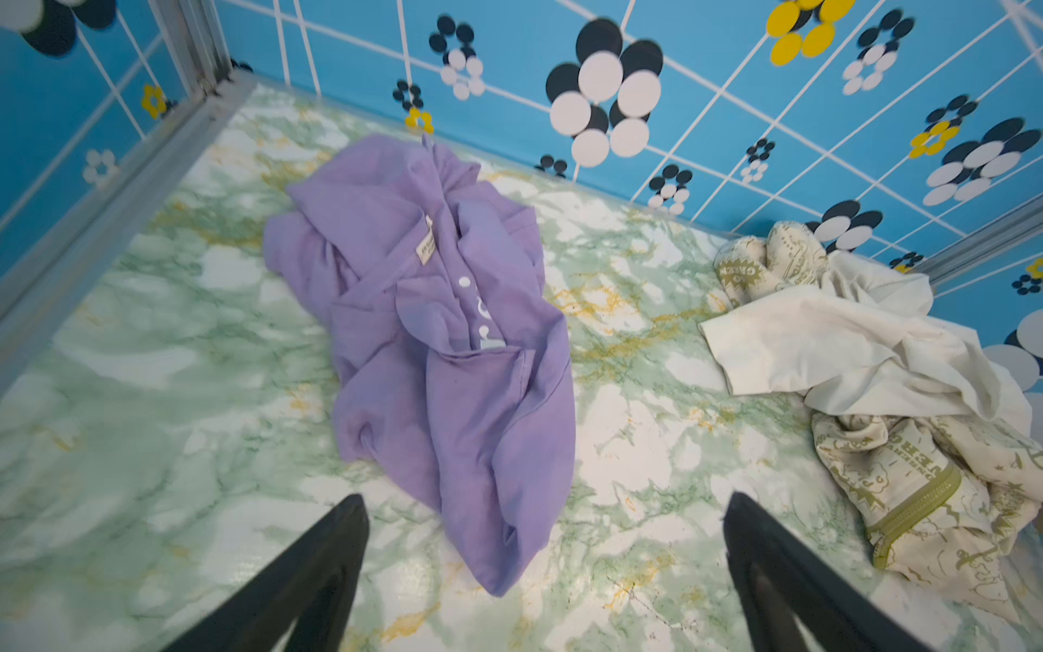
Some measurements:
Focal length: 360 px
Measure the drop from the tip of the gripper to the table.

The drop is 22.1 cm.

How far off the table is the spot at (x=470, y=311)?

Its height is 2.7 cm.

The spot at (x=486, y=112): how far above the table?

It's 3.6 cm up.

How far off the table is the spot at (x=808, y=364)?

Its height is 4.8 cm.

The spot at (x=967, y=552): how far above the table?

Its height is 7.4 cm.

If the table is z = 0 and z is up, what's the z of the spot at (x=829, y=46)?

It's 25.4 cm up.

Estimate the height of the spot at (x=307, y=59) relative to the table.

Its height is 2.3 cm.

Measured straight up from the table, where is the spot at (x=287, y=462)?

It's 0.0 cm up.

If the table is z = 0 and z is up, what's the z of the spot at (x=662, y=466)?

Its height is 0.0 cm.

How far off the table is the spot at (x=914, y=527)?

Its height is 5.9 cm.

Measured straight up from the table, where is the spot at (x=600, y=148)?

It's 4.3 cm up.

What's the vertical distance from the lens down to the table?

It's 32.1 cm up.

